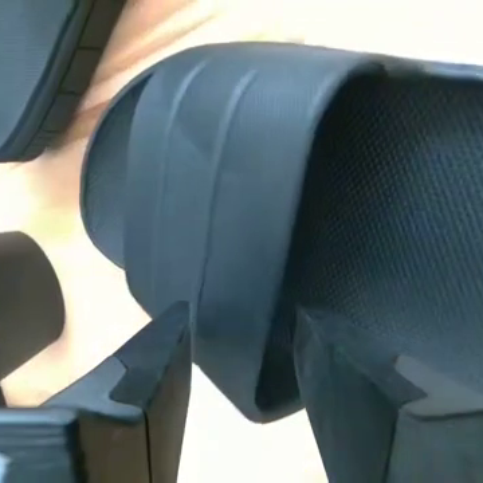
Q: relative position of the black slide located at (x=28, y=42) wrt fingertips in gripper coords
A: left by 8.7 cm, up by 7.1 cm, forward by 11.0 cm
